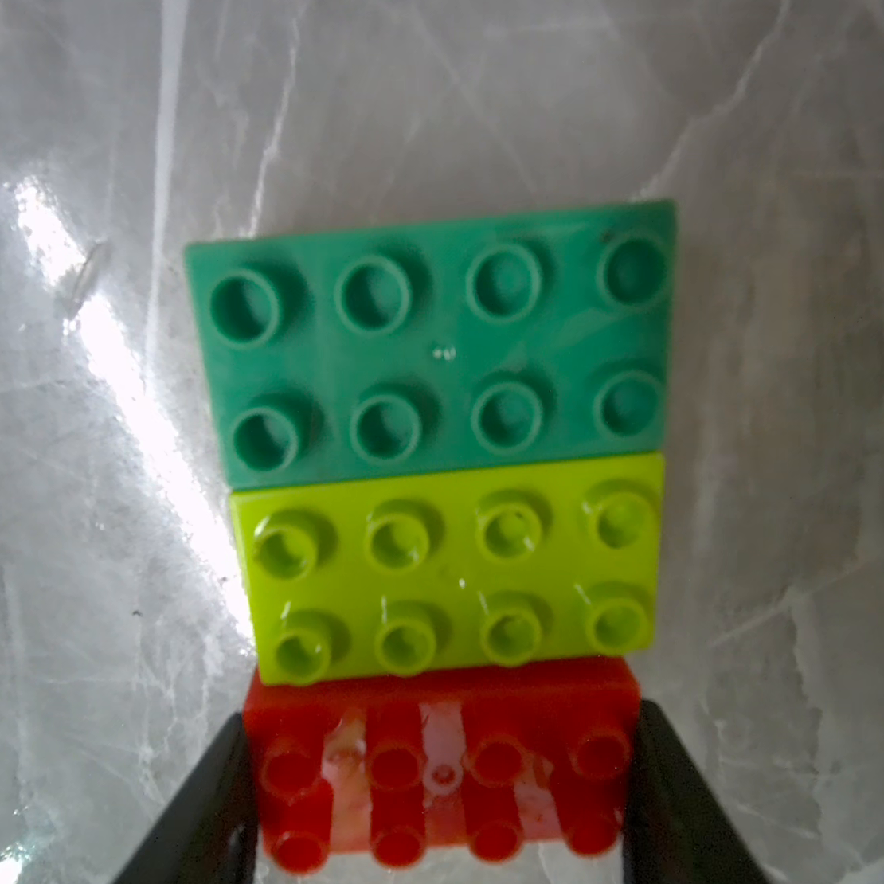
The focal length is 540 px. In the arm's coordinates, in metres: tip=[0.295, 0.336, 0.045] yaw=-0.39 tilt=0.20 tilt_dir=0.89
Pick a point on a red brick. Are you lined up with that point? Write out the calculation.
Red brick: pixel (442, 792)
Going straight down, the gripper lands at: (405, 745)
Offset right in the image ≈ 0.005 m
Offset up in the image ≈ 0.001 m
Image right, in the arm's axes = (cos(yaw), sin(yaw)) = (cos(-0.39), sin(-0.39)) = (0.925, -0.380)
Image up, in the arm's axes = (-sin(yaw), cos(yaw)) = (0.380, 0.925)
Move = offset right × image right + offset up × image up = 0.005 × (0.925, -0.380) + 0.001 × (0.380, 0.925) = (0.005, -0.001) m
Target = tip + move = (0.295, 0.336) + (0.005, -0.001) = (0.300, 0.335) m
Length of the move = √(0.005² + (-0.001)²) = 0.005 m
Lined up (within 0.02 m)? 0.005 < 0.02, so yes
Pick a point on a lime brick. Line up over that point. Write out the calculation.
Lime brick: pixel (454, 561)
Going straight down, the gripper lands at: (405, 745)
Offset right in the image ≈ 0.007 m
Offset up in the image ≈ 0.039 m
Image right, in the arm's axes = (cos(yaw), sin(yaw)) = (cos(-0.39), sin(-0.39)) = (0.925, -0.380)
Image up, in the arm's axes = (-sin(yaw), cos(yaw)) = (0.380, 0.925)
Move = offset right × image right + offset up × image up = 0.007 × (0.925, -0.380) + 0.039 × (0.380, 0.925) = (0.021, 0.033) m
Target = tip + move = (0.295, 0.336) + (0.021, 0.033) = (0.316, 0.369) m
Length of the move = √(0.021² + 0.033²) = 0.039 m
Lined up to begin with (within 0.02 m)? 0.039 ≥ 0.02, so no
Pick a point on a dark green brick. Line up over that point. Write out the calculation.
Dark green brick: pixel (430, 340)
Going straight down, the gripper lands at: (405, 745)
Offset right in the image ≈ 0.002 m
Offset up in the image ≈ 0.068 m
Image right, in the arm's axes = (cos(yaw), sin(yaw)) = (cos(-0.39), sin(-0.39)) = (0.925, -0.380)
Image up, in the arm's axes = (-sin(yaw), cos(yaw)) = (0.380, 0.925)
Move = offset right × image right + offset up × image up = 0.002 × (0.925, -0.380) + 0.068 × (0.380, 0.925) = (0.028, 0.062) m
Target = tip + move = (0.295, 0.336) + (0.028, 0.062) = (0.323, 0.398) m
Length of the move = √(0.028² + 0.062²) = 0.068 m
Lined up to begin with (within 0.02 m)? 0.068 ≥ 0.02, so no
